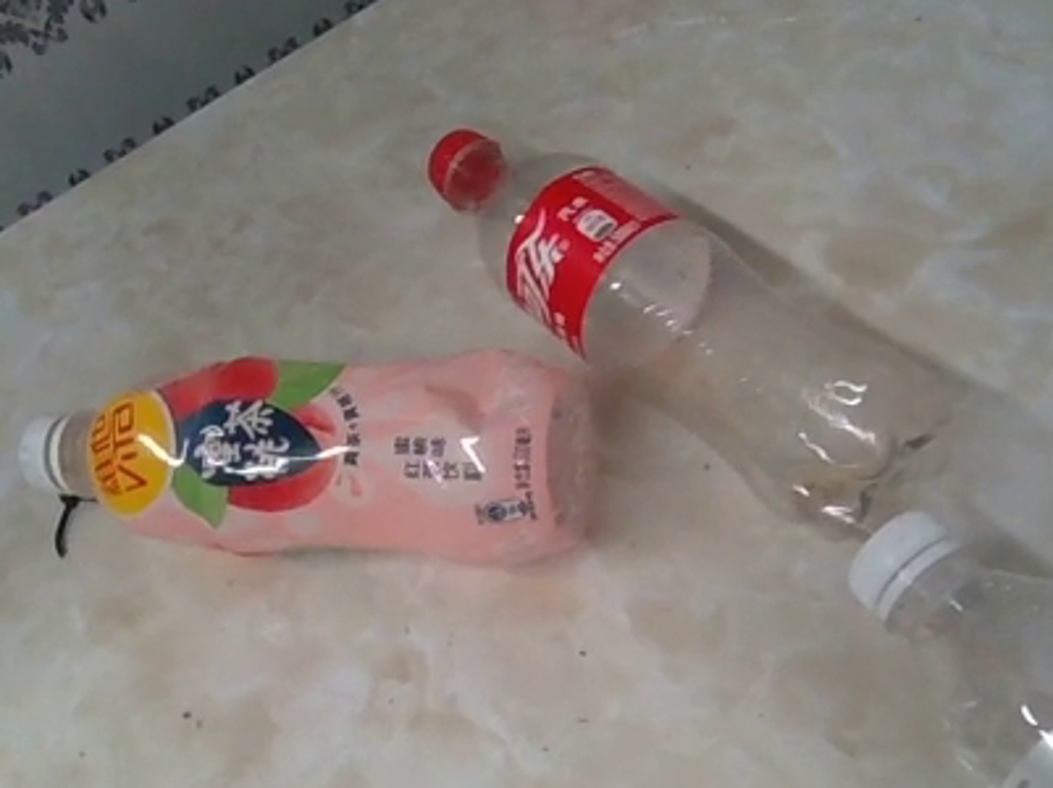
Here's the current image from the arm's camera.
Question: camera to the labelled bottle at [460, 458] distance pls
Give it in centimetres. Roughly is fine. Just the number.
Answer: 31

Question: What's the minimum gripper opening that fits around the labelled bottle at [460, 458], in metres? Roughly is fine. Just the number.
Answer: 0.06

